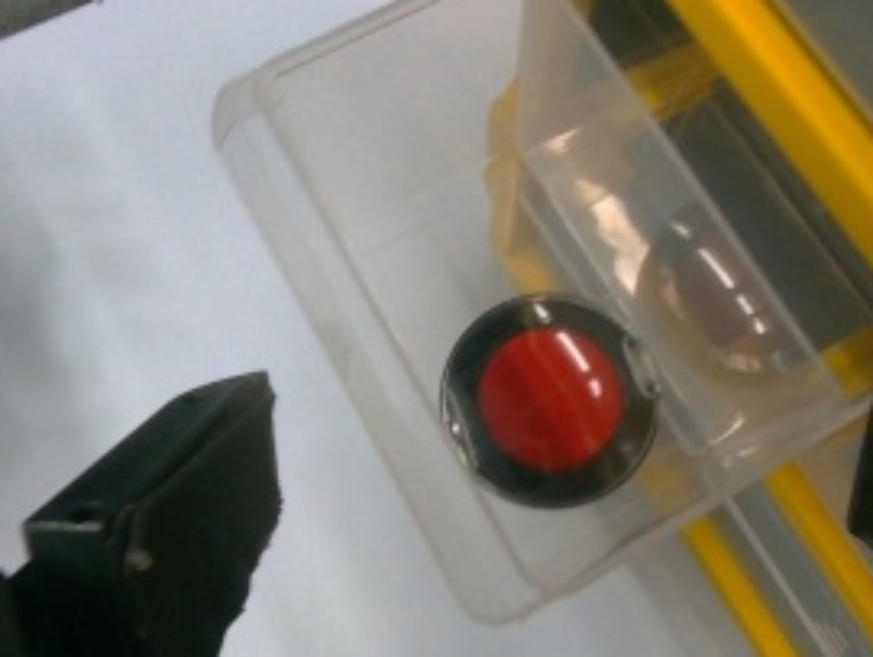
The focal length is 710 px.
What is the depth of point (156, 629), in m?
0.07
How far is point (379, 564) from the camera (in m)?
0.31
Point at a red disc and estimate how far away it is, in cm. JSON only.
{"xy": [548, 399], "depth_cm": 19.2}
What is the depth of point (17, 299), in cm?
33.0
